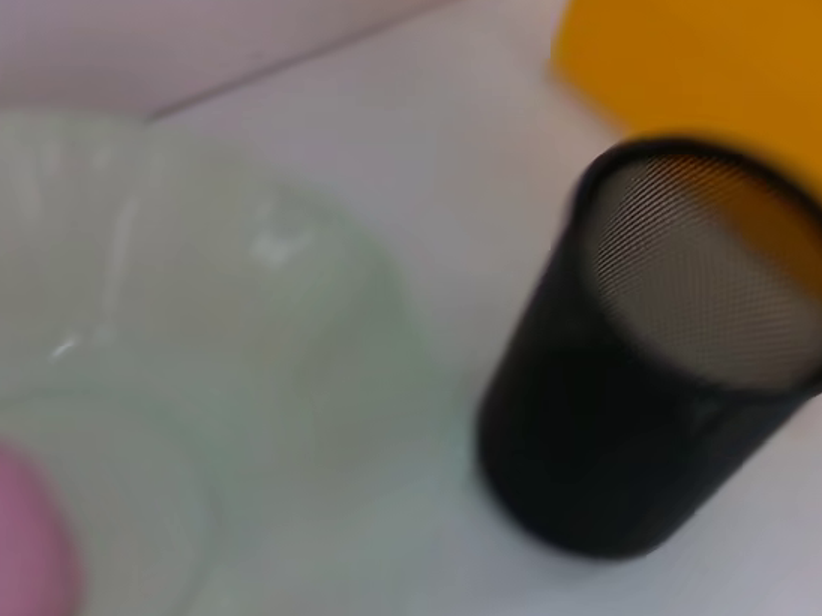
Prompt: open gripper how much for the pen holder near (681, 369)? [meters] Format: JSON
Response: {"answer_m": 0.073}

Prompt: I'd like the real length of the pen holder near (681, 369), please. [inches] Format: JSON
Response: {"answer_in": 5.1}

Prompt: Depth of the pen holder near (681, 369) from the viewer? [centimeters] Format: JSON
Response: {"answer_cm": 21.0}

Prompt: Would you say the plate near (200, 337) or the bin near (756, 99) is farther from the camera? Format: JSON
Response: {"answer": "bin"}

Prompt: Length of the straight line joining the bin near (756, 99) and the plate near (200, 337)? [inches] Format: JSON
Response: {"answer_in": 8.8}

